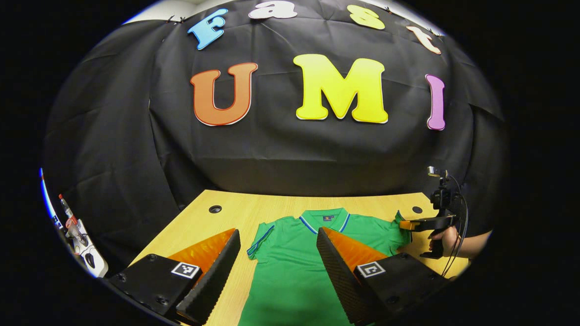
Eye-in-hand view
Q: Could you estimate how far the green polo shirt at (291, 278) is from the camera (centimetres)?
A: 26.6 centimetres
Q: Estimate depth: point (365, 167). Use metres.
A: 0.560 metres
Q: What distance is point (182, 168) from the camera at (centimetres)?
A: 64.0 centimetres
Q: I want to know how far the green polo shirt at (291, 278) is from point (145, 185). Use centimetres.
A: 74.0 centimetres
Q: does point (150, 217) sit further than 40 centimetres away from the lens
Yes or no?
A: yes
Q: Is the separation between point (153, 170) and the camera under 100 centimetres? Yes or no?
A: yes
